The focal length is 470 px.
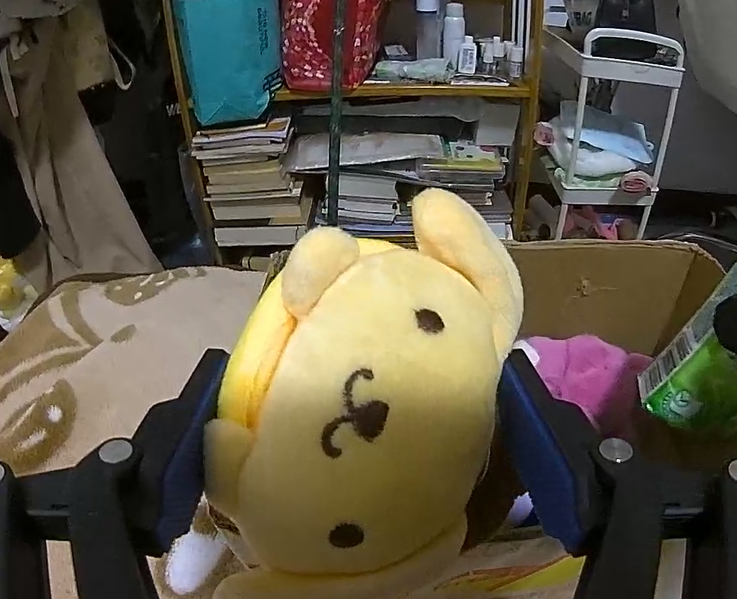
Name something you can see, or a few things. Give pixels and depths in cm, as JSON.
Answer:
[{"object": "box", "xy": [599, 294], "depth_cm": 24.7}, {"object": "yellow plush dog", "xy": [365, 408], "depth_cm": 9.2}, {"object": "beige patterned rug", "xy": [17, 422], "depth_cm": 26.8}, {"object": "pink plush", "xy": [576, 370], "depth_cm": 21.0}]

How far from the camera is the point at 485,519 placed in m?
0.114

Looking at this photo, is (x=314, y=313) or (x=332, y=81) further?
(x=332, y=81)

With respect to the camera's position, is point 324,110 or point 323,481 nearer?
point 323,481

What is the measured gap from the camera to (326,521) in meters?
0.090

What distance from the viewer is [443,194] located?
117mm

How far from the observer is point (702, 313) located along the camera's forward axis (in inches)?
5.59

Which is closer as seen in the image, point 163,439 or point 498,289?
point 163,439

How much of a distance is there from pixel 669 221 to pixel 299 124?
1.070m

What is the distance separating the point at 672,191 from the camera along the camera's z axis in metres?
1.147

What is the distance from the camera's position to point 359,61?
763mm

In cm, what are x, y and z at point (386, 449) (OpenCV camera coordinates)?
(0.4, 3.1, 9.2)

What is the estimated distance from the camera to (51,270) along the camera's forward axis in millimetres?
849

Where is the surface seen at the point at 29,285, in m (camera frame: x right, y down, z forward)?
(-0.724, -0.003, 0.812)

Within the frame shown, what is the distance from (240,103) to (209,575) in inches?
30.59

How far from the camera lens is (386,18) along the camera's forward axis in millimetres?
771

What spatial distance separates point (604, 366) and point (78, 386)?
343mm

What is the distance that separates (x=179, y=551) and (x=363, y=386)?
19.7 centimetres
